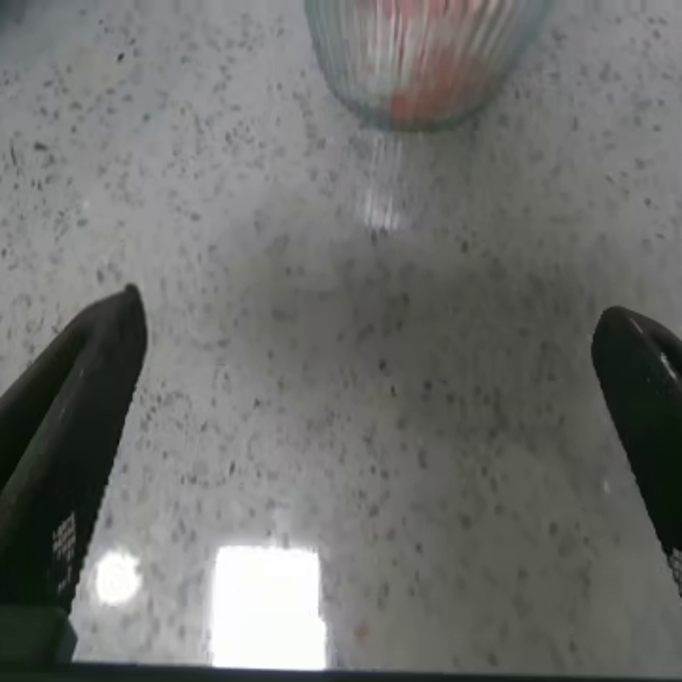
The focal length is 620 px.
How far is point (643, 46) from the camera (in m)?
0.21
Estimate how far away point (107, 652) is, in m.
0.21
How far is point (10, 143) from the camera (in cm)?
22.8
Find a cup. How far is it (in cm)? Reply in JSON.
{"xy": [427, 55], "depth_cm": 17.3}
